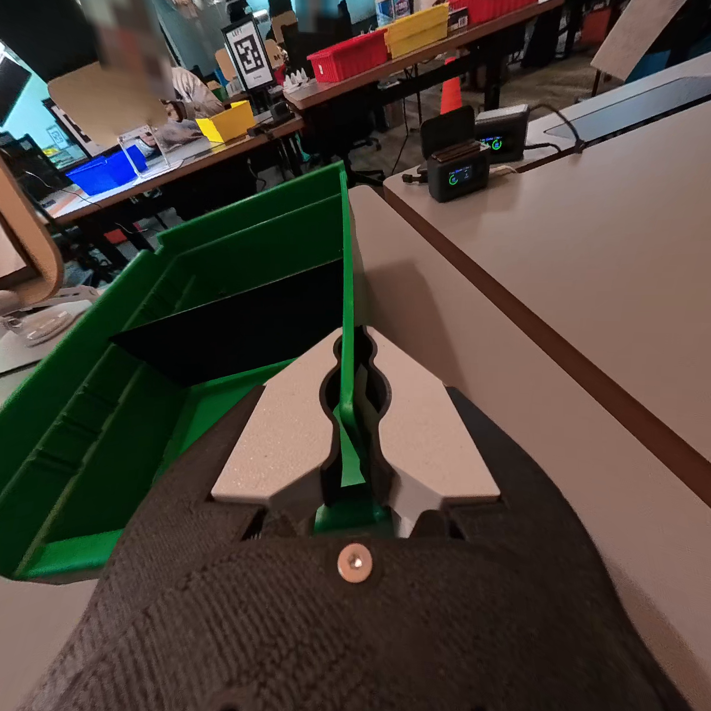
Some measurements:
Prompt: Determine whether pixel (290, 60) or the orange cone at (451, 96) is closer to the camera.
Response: pixel (290, 60)

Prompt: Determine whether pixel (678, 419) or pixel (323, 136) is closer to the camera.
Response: pixel (678, 419)

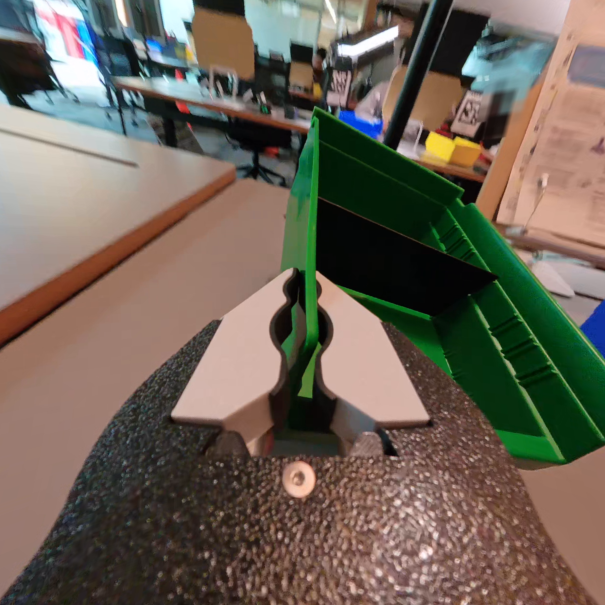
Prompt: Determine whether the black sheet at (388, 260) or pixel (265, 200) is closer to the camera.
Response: black sheet at (388, 260)

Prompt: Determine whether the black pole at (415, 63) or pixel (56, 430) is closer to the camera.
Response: pixel (56, 430)

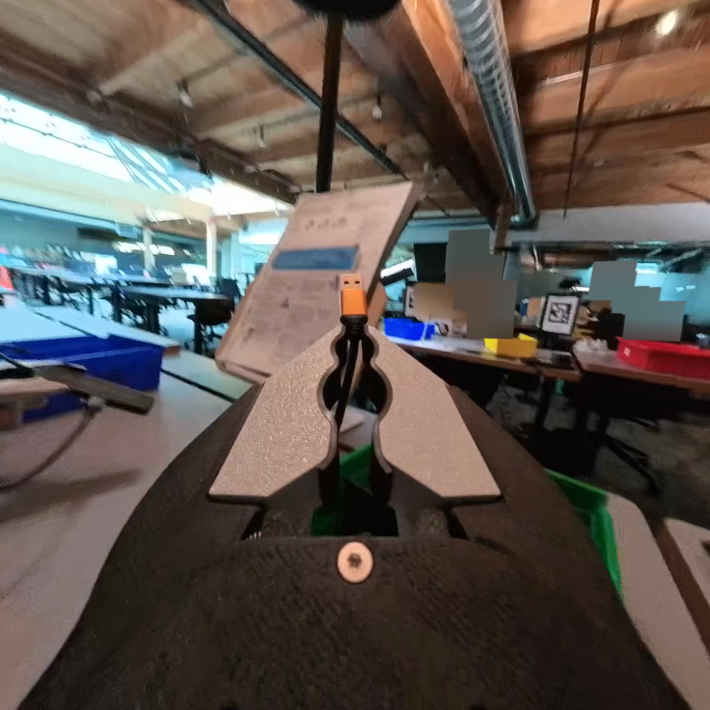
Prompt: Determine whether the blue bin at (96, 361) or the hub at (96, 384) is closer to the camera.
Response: hub

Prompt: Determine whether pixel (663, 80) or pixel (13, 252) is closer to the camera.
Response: pixel (663, 80)

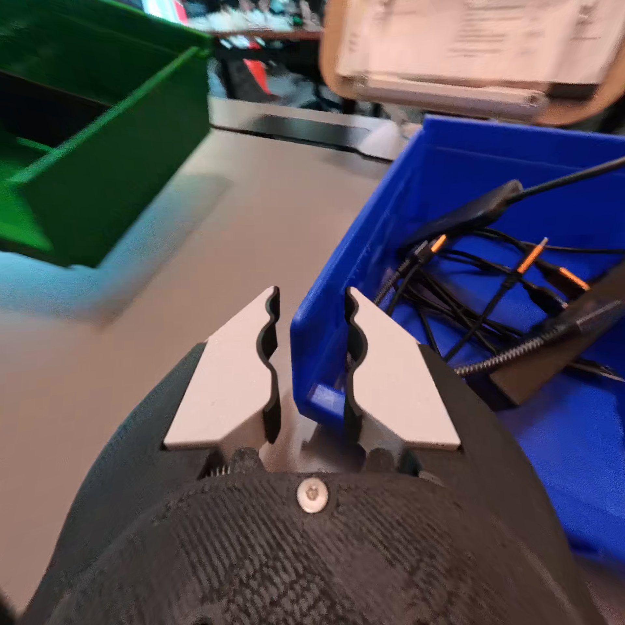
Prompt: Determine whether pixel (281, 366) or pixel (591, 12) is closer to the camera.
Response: pixel (281, 366)

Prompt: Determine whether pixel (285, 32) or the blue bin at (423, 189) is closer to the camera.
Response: blue bin at (423, 189)

